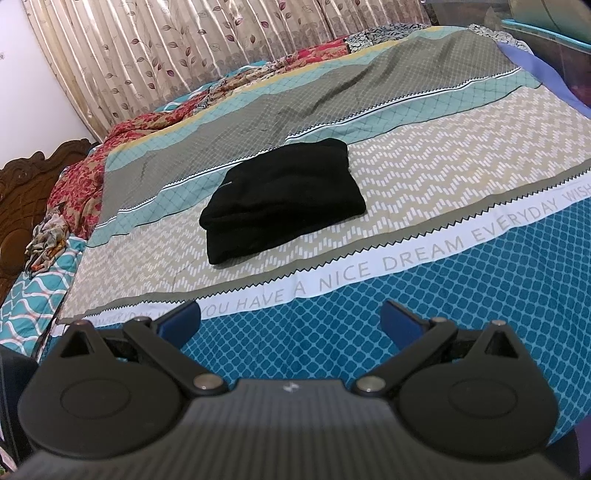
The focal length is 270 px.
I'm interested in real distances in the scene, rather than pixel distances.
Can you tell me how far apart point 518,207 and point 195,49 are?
4.488 feet

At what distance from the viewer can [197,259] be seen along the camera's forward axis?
445 mm

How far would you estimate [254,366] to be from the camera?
0.26 meters

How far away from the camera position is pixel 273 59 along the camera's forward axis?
1119mm

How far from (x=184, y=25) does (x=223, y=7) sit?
200mm

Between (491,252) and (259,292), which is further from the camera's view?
(259,292)

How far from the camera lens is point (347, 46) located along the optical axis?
71.4cm

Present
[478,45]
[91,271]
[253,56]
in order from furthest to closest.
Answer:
[253,56] > [91,271] > [478,45]

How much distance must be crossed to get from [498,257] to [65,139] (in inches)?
70.66

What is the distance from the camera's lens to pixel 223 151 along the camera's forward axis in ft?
2.11

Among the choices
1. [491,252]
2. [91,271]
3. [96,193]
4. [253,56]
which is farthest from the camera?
[253,56]

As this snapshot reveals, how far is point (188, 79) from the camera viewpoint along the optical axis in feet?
3.71

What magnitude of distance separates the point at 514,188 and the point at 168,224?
656mm

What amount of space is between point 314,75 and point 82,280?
33.86 inches

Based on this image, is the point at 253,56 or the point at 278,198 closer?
the point at 278,198

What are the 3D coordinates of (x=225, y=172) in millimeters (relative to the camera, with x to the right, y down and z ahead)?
(-147, -153, 614)

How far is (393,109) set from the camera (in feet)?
1.64

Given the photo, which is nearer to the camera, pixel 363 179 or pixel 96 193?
pixel 363 179

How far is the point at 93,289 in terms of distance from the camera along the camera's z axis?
0.54m

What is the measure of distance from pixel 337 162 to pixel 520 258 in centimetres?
26.3

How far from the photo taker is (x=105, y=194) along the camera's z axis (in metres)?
0.81

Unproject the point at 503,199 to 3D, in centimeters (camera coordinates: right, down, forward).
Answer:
(25.5, -4.6, 25.3)

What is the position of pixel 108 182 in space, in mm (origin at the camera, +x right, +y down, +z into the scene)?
(-645, -203, 821)
